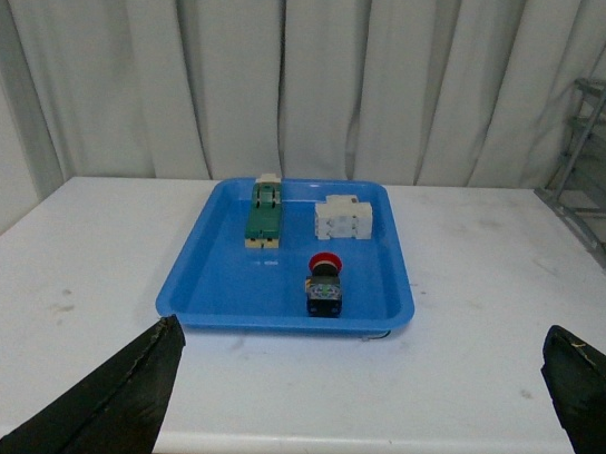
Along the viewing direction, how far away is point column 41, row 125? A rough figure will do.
71 centimeters
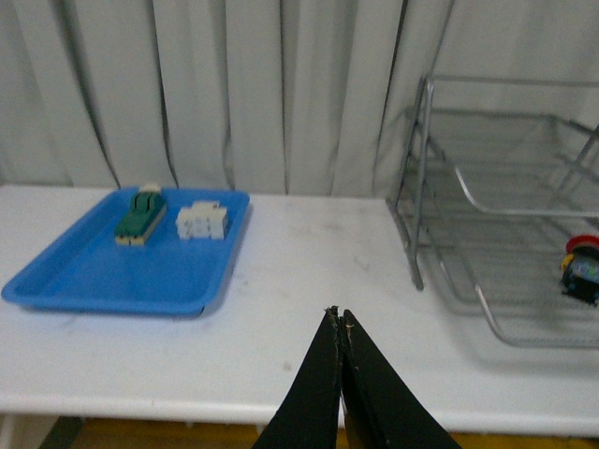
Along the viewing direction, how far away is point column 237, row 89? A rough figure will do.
63 centimeters
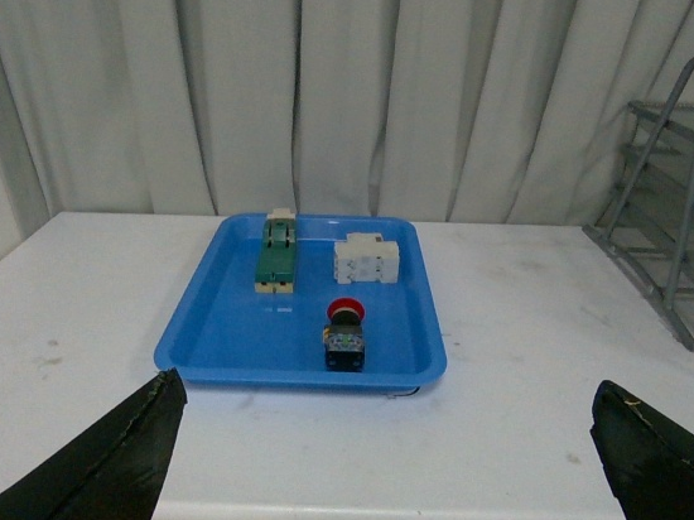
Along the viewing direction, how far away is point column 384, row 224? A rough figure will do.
68 centimeters
